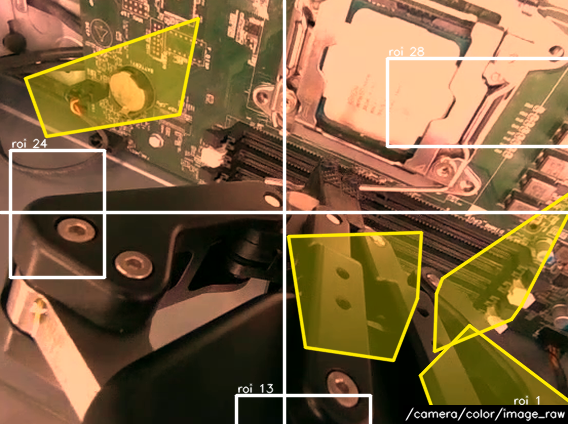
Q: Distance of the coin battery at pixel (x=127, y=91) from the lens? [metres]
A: 0.198
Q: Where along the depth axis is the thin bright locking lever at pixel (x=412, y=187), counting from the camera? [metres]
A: 0.174
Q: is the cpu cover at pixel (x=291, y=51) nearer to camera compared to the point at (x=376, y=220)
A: Yes
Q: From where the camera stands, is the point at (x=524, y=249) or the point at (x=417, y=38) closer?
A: point at (x=417, y=38)
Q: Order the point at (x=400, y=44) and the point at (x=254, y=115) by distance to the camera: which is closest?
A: point at (x=400, y=44)
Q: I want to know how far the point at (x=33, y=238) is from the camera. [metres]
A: 0.067
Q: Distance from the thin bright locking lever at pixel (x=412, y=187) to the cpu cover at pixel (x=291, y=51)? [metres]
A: 0.075
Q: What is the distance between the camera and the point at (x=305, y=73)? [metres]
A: 0.159
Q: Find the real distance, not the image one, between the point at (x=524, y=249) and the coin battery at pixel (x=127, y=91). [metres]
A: 0.194
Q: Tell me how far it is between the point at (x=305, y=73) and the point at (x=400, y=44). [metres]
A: 0.037
